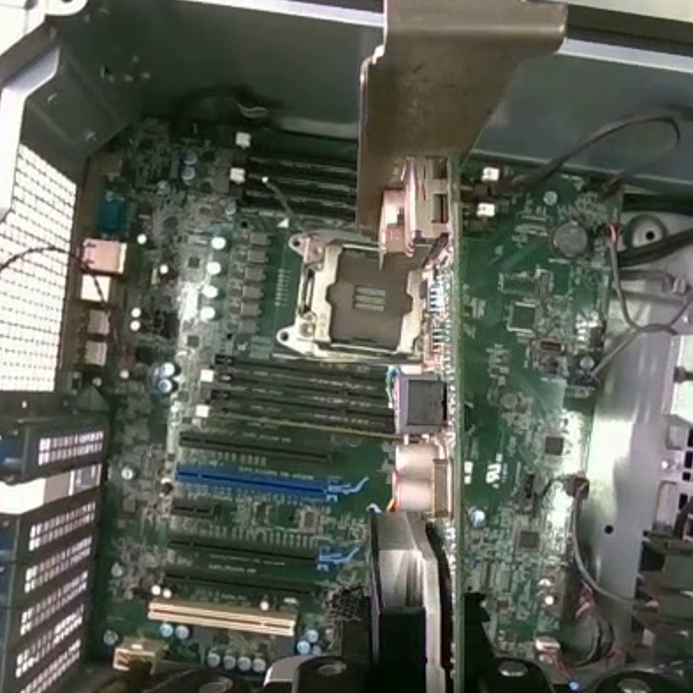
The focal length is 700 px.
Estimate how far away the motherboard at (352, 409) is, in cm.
41.8
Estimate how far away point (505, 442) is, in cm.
41.7
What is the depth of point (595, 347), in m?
0.416
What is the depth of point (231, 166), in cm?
39.9
